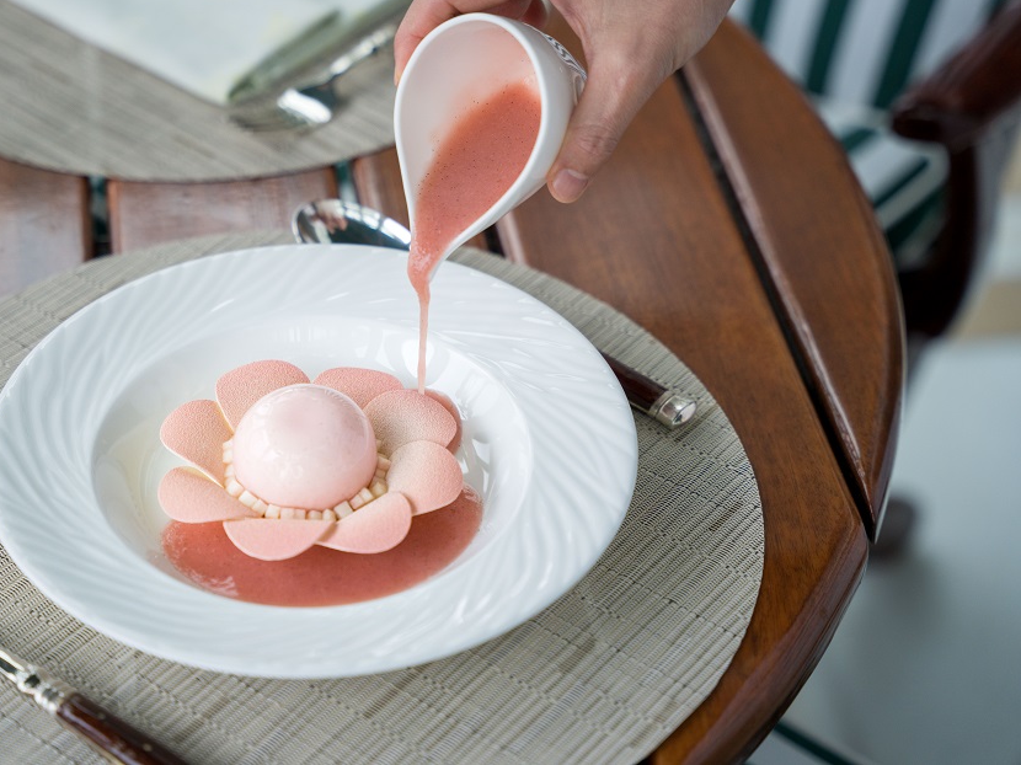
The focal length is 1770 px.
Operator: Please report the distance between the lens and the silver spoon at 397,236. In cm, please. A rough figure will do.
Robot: 83 cm
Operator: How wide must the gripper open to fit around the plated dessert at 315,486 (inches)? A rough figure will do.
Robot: 5 in
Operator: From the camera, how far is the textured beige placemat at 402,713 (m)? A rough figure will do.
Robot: 0.64 m
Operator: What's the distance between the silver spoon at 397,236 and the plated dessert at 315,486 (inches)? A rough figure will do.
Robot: 7 in
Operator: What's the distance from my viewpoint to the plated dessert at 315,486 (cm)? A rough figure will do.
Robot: 68 cm
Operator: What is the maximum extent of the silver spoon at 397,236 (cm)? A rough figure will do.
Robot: 21 cm
